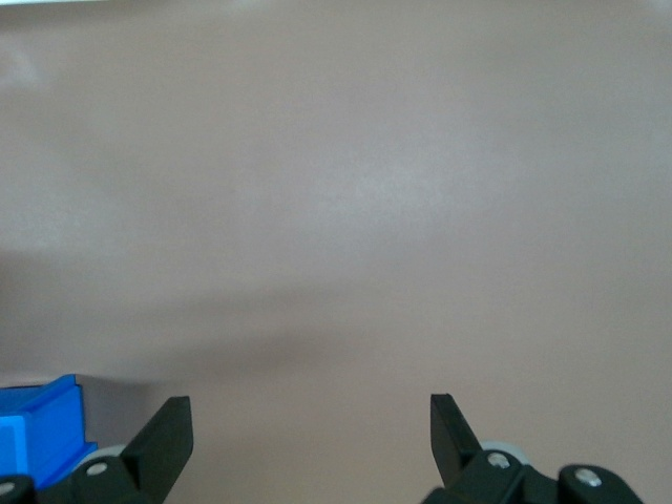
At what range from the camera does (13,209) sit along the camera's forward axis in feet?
2.088

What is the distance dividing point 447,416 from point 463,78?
0.624 m

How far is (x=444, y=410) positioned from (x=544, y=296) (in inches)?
23.80

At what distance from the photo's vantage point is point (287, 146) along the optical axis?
637 mm

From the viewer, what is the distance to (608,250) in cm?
65.6

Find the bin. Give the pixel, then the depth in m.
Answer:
[37,426], 0.543 m

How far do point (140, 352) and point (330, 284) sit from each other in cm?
32.7

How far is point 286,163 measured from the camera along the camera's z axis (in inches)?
25.15

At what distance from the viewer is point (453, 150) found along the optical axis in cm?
64.2

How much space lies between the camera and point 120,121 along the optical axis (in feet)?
2.069

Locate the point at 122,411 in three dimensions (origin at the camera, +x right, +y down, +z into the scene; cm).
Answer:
(-35.4, 25.8, 65.9)

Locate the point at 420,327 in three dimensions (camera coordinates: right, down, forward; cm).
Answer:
(13.3, 11.9, 65.9)

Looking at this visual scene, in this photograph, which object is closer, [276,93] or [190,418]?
[190,418]

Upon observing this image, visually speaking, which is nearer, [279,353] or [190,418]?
[190,418]

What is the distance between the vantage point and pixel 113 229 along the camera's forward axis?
0.641 m

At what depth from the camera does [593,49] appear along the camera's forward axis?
2.085 feet

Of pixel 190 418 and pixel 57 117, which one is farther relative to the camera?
pixel 57 117

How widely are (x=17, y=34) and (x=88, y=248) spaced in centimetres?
34.3
